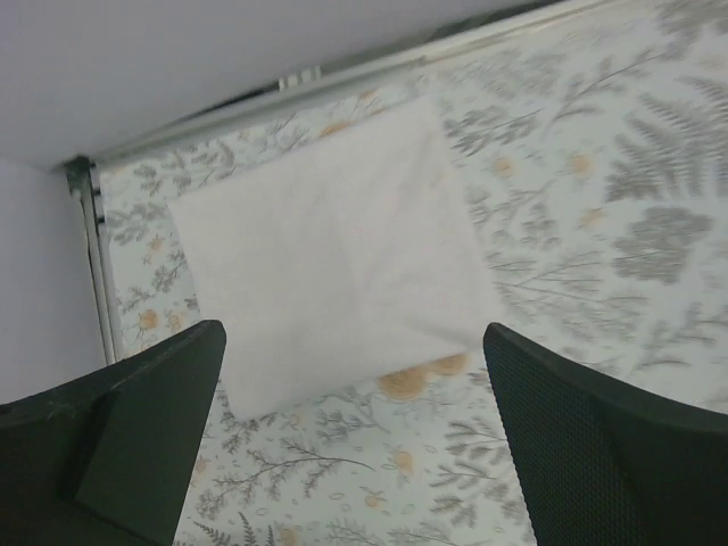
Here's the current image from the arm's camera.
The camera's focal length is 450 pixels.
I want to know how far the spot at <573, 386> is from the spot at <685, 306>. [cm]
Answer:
31 centimeters
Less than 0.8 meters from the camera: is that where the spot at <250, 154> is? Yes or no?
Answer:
yes
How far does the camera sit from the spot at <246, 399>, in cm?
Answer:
38 centimeters
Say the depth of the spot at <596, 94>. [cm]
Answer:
35 centimeters
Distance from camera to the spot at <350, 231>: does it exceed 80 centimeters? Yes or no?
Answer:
no
